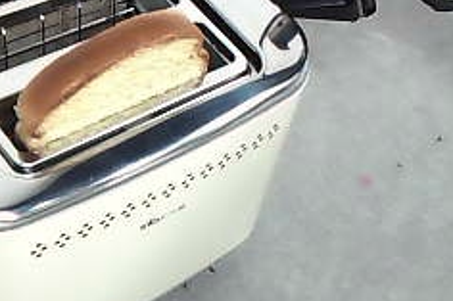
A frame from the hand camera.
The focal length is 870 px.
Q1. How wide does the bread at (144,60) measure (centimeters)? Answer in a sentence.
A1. The breadth of the bread at (144,60) is about 4.4 cm.

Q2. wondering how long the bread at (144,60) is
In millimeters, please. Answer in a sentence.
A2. Lengthwise, the bread at (144,60) comes in at around 101 mm.

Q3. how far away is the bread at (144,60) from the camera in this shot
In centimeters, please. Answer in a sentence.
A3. The estimated depth of the bread at (144,60) from the camera is 42.8 cm.

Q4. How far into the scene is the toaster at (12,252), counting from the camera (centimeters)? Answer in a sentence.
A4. In camera coordinates, the toaster at (12,252) has a depth of 42.2 cm.

